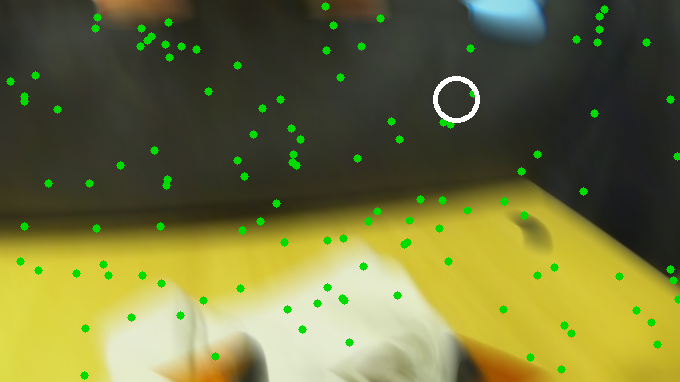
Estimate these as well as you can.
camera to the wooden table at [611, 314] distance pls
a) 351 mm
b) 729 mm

a)

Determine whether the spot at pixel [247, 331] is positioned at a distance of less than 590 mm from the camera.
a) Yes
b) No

a)

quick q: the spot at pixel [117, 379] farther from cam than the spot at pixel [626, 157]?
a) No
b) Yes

a)

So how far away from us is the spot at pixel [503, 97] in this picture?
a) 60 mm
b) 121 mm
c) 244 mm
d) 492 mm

d)

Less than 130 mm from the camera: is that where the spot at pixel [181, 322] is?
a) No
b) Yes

a)

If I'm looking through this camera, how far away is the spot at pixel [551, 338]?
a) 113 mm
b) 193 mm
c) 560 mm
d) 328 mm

d)

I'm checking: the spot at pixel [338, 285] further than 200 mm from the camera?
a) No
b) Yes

b)

